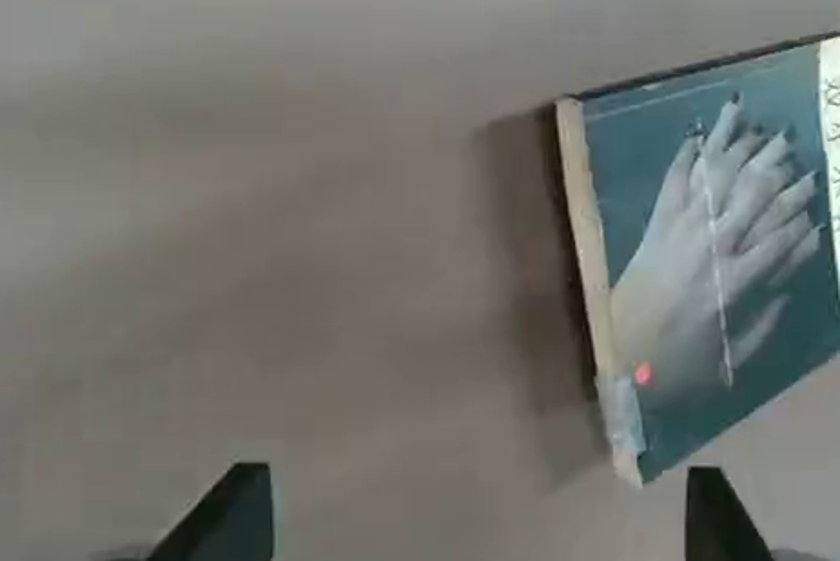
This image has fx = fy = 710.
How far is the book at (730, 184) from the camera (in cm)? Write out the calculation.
Real span ~ 16.4 cm
Endpoints: (711, 63), (766, 402)
Span in the image = sqrt((766 - 711)**2 + (402 - 63)**2) = 343 px
Distance = focal length * real span / span in the image = 710 * 16.4 / 343 = 33.9 cm
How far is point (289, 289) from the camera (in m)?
0.242
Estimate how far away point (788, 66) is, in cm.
33.0
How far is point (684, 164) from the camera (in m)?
0.294
